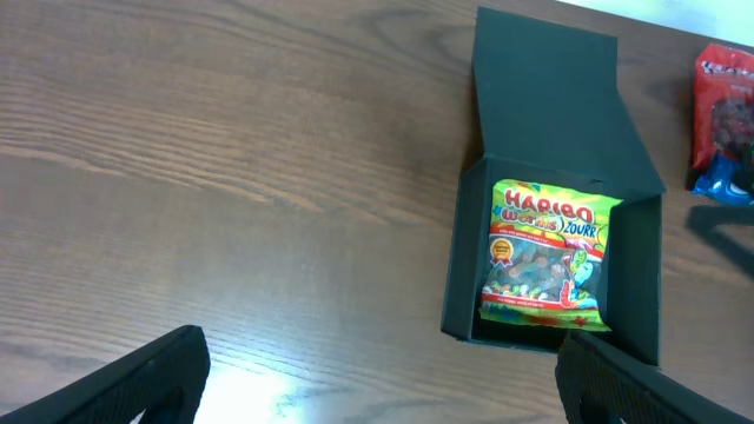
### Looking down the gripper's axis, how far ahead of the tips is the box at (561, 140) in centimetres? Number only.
34

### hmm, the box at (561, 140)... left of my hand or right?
right

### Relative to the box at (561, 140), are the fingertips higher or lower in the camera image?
lower

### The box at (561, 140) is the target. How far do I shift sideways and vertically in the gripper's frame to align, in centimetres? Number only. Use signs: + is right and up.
[20, -4]

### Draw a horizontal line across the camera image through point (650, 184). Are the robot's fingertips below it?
yes

